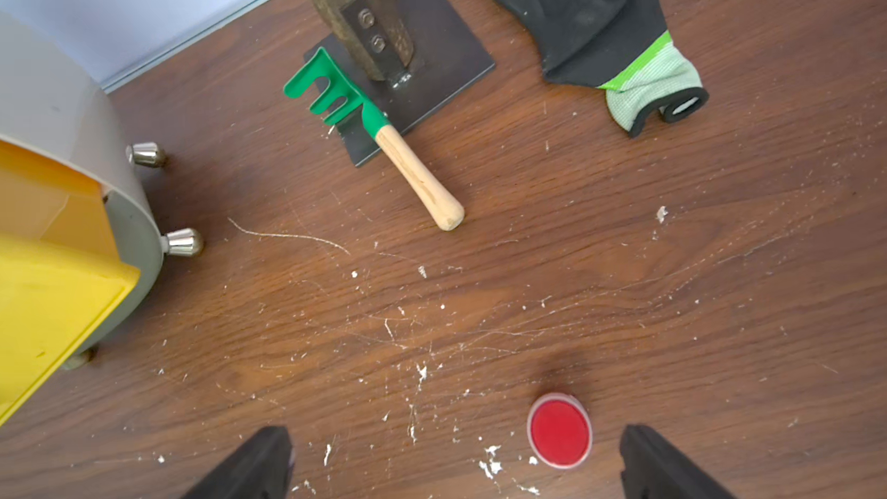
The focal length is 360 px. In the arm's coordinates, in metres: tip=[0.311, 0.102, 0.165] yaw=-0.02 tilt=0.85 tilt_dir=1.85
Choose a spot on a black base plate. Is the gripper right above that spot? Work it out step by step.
Black base plate: at (449, 63)
Going straight down, the gripper lands at: (512, 408)
Error right in the image ≈ -0.037 m
Error up in the image ≈ 0.261 m
Image right, in the arm's axes = (cos(yaw), sin(yaw)) = (cos(-0.02), sin(-0.02)) = (1.000, -0.020)
Image up, in the arm's axes = (-sin(yaw), cos(yaw)) = (0.020, 1.000)
Move = error right · image right + error up · image up = -0.037 · (1.000, -0.020) + 0.261 · (0.020, 1.000) = (-0.032, 0.262) m
Target = tip + move = (0.311, 0.102) + (-0.032, 0.262) = (0.279, 0.364) m
Length of the move = √((-0.032)² + 0.262²) = 0.264 m
Lined up (within 0.02 m)? 0.264 ≥ 0.02, so no
